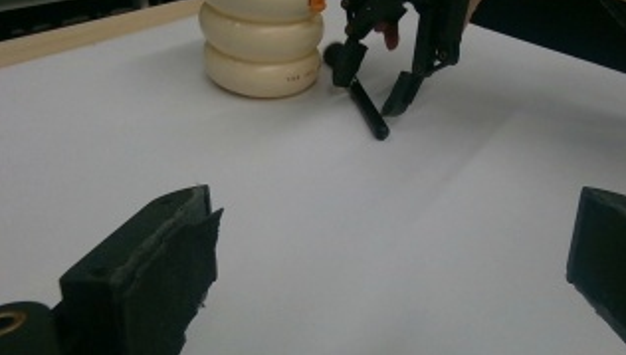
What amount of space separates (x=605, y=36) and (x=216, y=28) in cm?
62.2

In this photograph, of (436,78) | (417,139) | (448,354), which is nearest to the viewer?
(448,354)

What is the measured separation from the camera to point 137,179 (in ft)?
0.94

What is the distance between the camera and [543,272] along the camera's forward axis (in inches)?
9.87

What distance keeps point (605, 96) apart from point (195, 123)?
1.385 ft

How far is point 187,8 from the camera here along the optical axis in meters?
0.56

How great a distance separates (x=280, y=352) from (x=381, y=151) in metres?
0.18

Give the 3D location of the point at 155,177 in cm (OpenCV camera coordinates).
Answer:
(-10.1, 0.0, 28.8)

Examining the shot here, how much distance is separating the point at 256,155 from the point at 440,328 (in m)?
0.17

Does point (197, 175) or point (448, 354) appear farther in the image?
point (197, 175)

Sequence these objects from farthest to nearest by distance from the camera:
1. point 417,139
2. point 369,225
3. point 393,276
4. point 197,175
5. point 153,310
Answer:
1. point 417,139
2. point 197,175
3. point 369,225
4. point 393,276
5. point 153,310

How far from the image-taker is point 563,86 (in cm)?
44.9

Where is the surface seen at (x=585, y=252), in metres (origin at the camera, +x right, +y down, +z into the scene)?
(0.057, 0.016, 0.085)

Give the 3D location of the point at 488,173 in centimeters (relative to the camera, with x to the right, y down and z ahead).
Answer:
(13.5, -0.3, 32.0)

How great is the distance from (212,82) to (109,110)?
86 millimetres

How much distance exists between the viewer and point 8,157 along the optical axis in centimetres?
29.1

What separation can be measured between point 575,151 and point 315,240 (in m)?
0.25

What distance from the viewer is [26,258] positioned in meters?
0.23

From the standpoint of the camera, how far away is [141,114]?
341 millimetres

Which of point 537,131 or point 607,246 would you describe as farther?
point 537,131

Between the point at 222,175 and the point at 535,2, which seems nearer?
the point at 222,175

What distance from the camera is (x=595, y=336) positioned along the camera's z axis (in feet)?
0.72

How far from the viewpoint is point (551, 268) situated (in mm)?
253
